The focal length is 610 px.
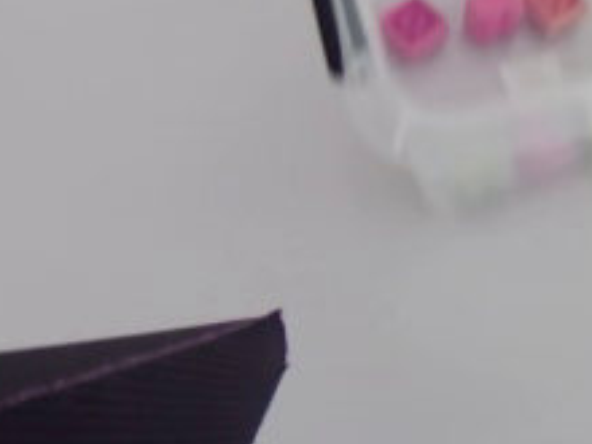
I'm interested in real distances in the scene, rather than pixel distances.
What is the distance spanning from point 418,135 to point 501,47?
0.227 metres

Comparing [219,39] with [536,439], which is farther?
[219,39]

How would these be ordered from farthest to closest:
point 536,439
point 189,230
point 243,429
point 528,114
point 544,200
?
1. point 189,230
2. point 544,200
3. point 536,439
4. point 528,114
5. point 243,429

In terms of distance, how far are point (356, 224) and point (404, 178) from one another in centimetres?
3.9

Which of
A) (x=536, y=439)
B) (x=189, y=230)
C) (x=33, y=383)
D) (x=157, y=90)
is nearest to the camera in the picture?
(x=33, y=383)

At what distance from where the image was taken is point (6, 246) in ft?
1.291

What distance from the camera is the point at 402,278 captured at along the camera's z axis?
338 mm

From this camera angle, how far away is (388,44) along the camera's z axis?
1.192ft

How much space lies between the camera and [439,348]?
32.5 centimetres

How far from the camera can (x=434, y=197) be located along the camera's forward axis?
1.125 feet

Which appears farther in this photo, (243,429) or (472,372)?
(472,372)

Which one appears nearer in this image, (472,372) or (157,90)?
(472,372)

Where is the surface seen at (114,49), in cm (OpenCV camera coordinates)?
(-13.7, -11.8, 41.8)

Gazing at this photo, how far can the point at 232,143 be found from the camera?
0.380 meters

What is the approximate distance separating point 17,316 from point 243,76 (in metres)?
0.220

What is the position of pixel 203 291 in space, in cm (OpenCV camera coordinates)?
(-5.6, 4.1, 35.8)

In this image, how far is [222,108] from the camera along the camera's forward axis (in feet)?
1.273

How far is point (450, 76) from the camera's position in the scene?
14.34 inches

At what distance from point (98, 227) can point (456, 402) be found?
242 millimetres

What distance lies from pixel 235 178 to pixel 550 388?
221 mm

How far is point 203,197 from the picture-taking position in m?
0.374

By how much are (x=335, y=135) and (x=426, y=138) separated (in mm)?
195

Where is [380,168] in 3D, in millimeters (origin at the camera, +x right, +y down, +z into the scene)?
(50, -32, 357)
